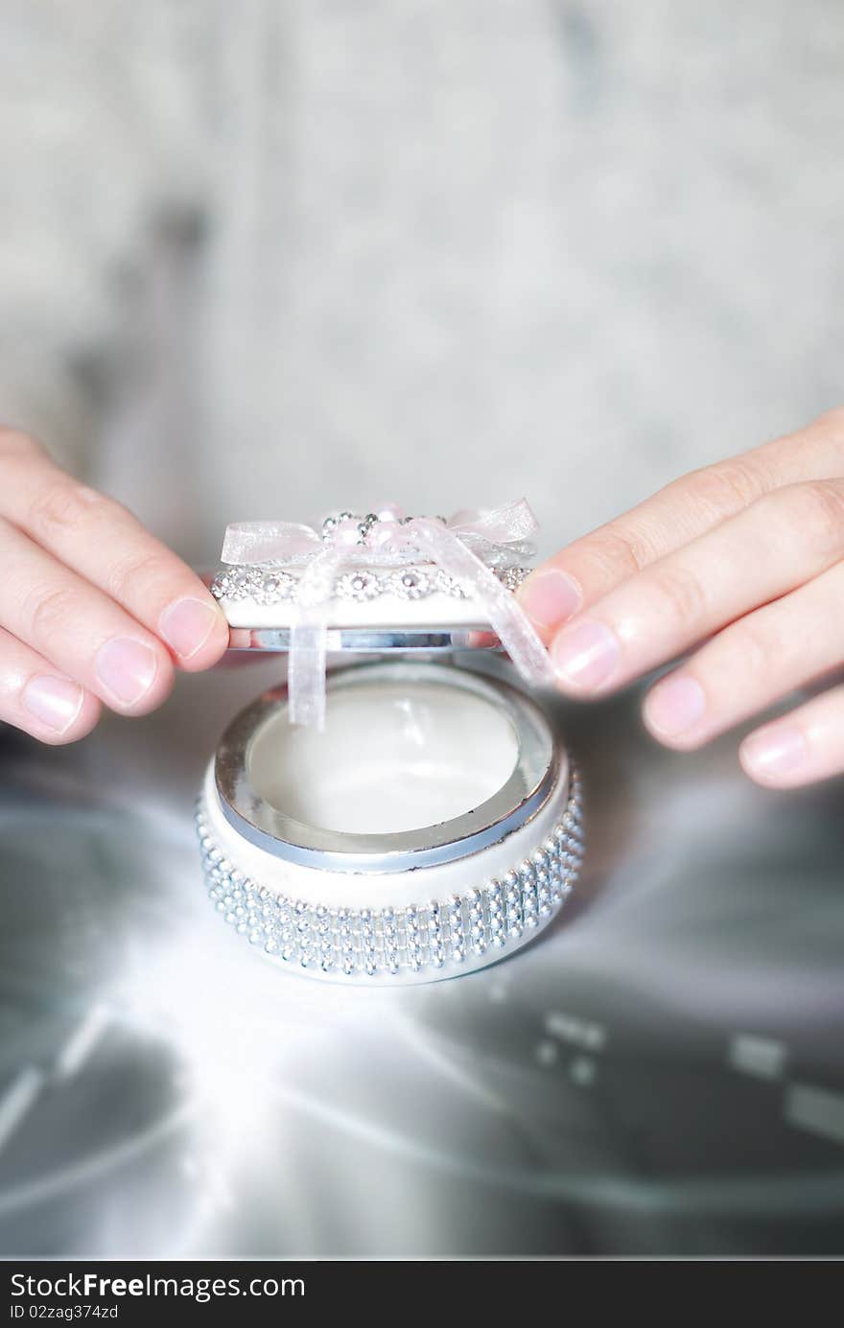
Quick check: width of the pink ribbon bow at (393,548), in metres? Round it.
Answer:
0.06
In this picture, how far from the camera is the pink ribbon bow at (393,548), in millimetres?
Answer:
235
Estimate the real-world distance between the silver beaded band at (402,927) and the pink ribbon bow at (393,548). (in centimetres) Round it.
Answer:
7
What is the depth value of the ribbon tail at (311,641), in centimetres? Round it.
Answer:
22
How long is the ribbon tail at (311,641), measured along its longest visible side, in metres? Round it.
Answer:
0.03
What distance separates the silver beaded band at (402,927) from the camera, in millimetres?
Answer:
219
